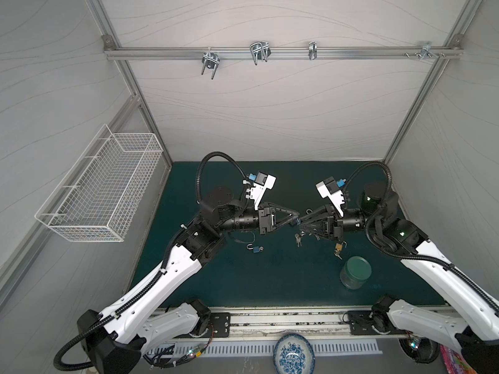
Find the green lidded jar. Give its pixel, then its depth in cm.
(356, 270), 76.7 cm
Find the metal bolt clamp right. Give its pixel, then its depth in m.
(426, 50), 0.784 m
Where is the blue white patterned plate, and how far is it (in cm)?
(293, 353), 69.5 cm
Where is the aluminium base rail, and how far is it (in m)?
(296, 321), 0.771 m
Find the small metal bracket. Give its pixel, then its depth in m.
(312, 53), 0.795 m
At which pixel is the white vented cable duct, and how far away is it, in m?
(208, 348), 0.713 m
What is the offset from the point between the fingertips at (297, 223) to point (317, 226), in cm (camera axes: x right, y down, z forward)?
5.4, 1.0, 1.3
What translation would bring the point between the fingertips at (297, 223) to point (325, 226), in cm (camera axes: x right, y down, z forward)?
6.4, 0.3, -2.9
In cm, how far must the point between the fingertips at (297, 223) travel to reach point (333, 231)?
9.1
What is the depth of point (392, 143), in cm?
117.7
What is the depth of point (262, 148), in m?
1.172
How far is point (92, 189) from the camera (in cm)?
68.2
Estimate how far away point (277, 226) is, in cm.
55.2
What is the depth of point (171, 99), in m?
0.983
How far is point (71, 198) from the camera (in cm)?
61.1
